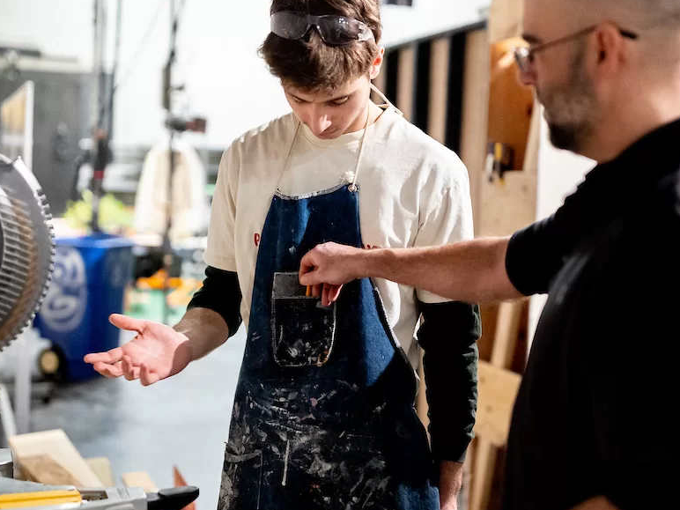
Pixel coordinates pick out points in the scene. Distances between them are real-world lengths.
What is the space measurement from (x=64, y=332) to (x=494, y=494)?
3315 millimetres

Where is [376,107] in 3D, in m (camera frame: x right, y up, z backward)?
(0.07, 0.27, -1.50)

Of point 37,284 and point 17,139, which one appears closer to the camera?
point 37,284

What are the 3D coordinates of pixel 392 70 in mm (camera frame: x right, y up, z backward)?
(317, 1118, -4953)

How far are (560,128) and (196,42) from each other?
27.3 ft

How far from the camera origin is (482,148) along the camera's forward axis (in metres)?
3.99

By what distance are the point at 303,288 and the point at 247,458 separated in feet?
1.08

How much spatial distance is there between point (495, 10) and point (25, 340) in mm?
2816

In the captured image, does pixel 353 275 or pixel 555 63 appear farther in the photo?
pixel 353 275

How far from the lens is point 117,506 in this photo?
1.00 m

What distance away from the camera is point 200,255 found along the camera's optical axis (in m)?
8.21

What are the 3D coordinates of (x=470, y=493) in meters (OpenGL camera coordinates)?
(0.61, -1.11, -3.82)

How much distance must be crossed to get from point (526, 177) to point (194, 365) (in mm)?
4169

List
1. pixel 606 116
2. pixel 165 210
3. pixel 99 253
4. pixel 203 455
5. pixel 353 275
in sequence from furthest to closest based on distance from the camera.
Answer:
pixel 165 210
pixel 99 253
pixel 203 455
pixel 353 275
pixel 606 116

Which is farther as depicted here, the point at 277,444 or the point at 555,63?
the point at 277,444

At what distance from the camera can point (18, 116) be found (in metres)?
4.71

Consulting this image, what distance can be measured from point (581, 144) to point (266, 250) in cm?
63

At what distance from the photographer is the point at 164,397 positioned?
5656 mm

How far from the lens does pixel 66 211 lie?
8.52m

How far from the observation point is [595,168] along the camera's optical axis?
1.04m

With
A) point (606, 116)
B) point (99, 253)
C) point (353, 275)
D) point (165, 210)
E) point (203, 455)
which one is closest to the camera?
point (606, 116)

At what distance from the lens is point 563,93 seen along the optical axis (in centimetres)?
100

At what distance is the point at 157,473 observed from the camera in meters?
4.19
